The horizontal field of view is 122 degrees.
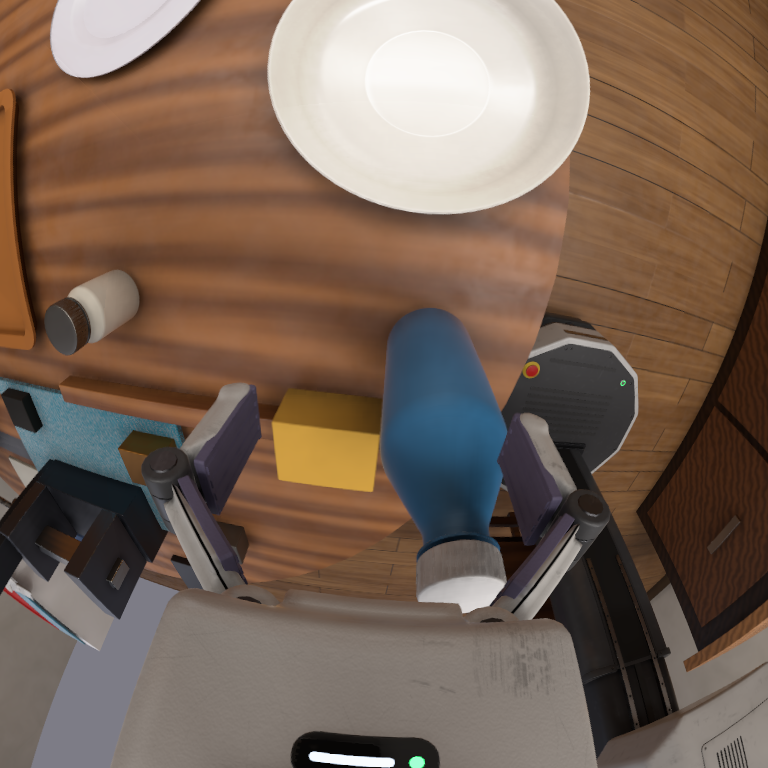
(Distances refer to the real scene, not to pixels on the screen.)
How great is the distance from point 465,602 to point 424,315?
0.662ft

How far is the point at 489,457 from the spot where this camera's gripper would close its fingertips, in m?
0.054

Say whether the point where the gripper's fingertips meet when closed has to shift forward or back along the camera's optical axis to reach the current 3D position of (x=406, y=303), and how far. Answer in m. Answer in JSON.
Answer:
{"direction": "forward", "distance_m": 0.151}

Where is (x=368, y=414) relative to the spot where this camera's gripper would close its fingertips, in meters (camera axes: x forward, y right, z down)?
(0.173, -0.013, 0.011)

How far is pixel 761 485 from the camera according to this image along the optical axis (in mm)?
770

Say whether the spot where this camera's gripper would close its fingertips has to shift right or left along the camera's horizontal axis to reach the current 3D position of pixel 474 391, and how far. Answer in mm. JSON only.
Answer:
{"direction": "right", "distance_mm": 46}

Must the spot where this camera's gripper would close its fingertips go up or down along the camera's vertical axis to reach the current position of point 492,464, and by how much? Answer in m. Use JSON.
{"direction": "down", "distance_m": 0.021}

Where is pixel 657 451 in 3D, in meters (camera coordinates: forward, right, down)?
(1.326, 1.277, 0.315)

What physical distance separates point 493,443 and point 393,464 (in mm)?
48

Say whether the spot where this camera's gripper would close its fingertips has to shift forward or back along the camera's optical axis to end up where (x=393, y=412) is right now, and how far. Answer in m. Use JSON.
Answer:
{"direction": "forward", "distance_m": 0.047}

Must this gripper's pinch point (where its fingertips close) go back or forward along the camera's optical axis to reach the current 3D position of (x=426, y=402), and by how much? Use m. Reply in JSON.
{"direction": "forward", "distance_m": 0.035}

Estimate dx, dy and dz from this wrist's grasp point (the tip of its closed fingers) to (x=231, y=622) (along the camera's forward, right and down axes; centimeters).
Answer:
(-9.2, -2.3, 2.1)

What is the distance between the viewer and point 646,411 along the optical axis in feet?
3.988

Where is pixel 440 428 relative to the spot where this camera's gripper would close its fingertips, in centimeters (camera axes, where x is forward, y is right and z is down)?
(2.4, 2.6, 0.4)

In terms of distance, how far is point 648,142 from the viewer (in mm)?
719

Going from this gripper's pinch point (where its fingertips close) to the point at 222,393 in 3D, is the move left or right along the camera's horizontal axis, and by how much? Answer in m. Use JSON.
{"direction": "left", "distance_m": 0.057}

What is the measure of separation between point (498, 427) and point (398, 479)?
54mm

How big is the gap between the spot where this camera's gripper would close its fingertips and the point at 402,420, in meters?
0.037

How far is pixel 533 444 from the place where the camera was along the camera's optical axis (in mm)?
113

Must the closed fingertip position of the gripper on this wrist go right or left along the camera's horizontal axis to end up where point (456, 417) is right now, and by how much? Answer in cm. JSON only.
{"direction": "right", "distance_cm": 3.3}
